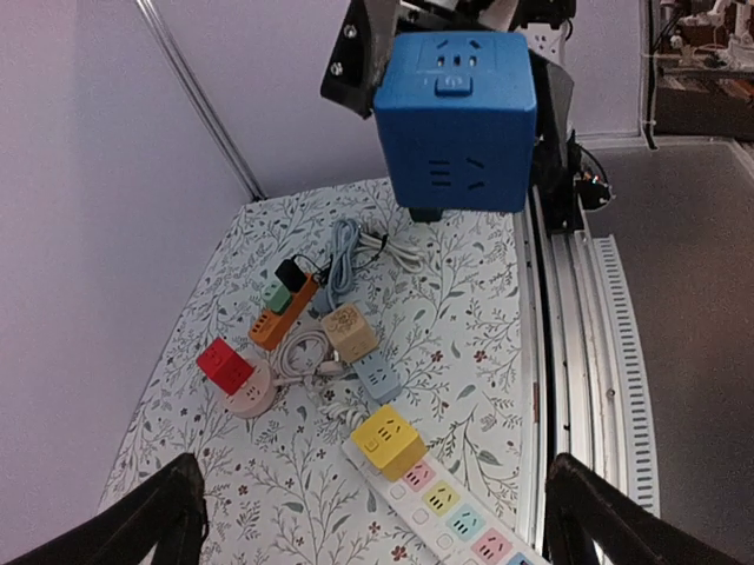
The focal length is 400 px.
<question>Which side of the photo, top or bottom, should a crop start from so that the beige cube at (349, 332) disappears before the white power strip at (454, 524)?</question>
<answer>top</answer>
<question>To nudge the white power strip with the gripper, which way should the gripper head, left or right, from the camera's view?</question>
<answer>right</answer>
